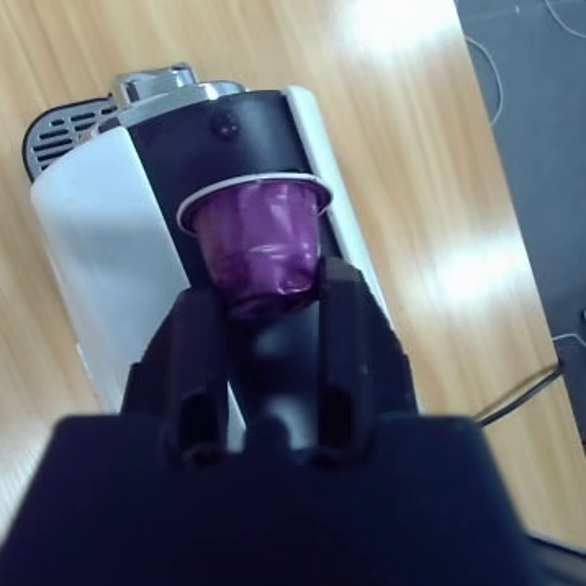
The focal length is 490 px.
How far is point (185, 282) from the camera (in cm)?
13.1
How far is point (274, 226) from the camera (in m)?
0.118
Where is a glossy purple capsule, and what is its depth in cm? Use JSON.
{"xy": [256, 244], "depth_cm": 11.6}
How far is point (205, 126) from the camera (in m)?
0.128
